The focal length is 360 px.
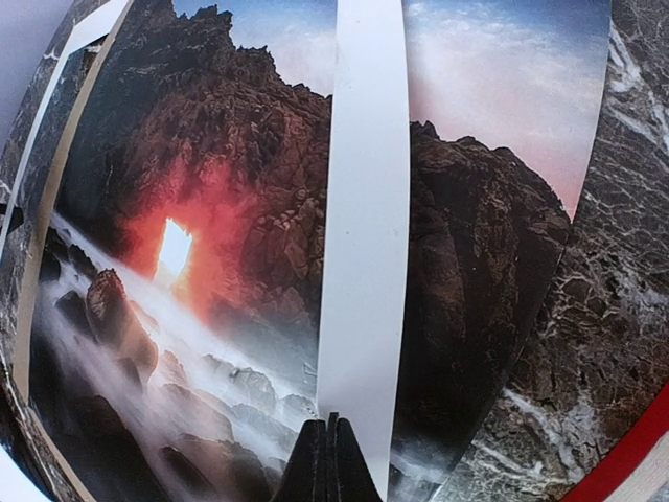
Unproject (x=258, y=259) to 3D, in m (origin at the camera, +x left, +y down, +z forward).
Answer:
(0.026, 0.003, 0.140)

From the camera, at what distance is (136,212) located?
0.571 feet

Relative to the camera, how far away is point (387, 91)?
0.397ft

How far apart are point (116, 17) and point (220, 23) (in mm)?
146

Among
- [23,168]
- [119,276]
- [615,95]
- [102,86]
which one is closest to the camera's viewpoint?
[615,95]

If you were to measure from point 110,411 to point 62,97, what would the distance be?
27.0cm

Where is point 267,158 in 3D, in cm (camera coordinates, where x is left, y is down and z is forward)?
(2.4, -3.8, 14.2)

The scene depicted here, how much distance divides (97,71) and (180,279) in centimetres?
18.7

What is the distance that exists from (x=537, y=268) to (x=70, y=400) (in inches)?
11.42

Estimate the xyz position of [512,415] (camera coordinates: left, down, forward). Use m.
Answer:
(-0.064, 0.056, 0.102)

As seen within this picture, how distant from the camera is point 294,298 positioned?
133 millimetres

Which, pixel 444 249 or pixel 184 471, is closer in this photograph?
pixel 444 249

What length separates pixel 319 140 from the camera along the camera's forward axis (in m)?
0.13

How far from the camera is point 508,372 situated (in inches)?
4.01

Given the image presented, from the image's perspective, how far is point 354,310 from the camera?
0.397ft

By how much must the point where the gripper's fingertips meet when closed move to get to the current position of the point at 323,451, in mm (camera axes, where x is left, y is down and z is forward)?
(1, -4, -17)

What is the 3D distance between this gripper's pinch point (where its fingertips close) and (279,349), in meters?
0.05

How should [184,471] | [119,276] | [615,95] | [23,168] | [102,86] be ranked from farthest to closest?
1. [23,168]
2. [102,86]
3. [119,276]
4. [184,471]
5. [615,95]

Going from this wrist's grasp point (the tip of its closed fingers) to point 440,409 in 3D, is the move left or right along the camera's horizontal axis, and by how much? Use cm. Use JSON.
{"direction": "right", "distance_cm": 3.8}

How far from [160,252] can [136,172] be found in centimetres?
5.2

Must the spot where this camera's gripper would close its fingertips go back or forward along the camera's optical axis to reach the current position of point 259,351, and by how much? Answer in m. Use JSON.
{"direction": "forward", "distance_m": 0.044}

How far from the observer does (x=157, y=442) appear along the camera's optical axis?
0.16 meters

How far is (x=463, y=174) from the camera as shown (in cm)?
11.1

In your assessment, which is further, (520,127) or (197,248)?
(197,248)

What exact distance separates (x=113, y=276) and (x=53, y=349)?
0.11m

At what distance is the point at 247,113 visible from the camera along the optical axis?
14.8 centimetres
